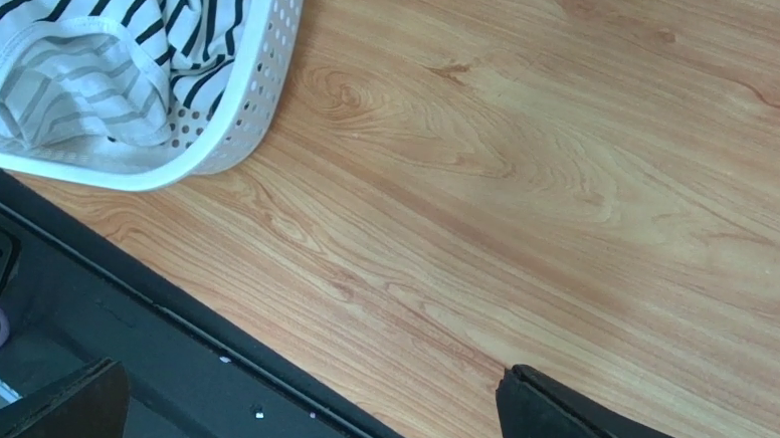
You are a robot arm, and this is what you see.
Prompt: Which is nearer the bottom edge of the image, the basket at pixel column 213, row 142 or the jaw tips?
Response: The jaw tips.

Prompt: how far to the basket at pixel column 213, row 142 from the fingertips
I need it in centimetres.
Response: 22.5 centimeters.

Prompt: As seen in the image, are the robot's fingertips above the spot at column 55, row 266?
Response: No.

